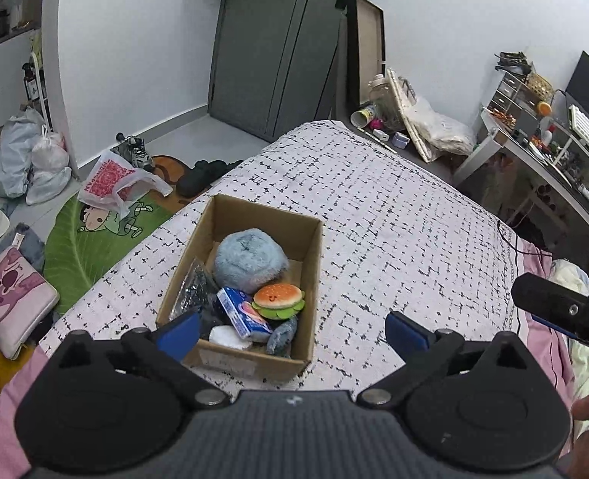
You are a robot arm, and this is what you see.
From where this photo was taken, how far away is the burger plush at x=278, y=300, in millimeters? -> roughly 315 mm
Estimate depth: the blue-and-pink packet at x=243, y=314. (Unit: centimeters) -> roughly 30.1 cm
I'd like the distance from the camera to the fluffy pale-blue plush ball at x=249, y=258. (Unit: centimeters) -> roughly 33.2 cm
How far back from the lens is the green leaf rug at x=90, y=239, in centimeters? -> roughly 84.7 cm
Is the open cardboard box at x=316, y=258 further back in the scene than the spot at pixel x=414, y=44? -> no
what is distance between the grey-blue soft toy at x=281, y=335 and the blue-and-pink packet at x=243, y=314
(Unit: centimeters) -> roughly 4.8 cm
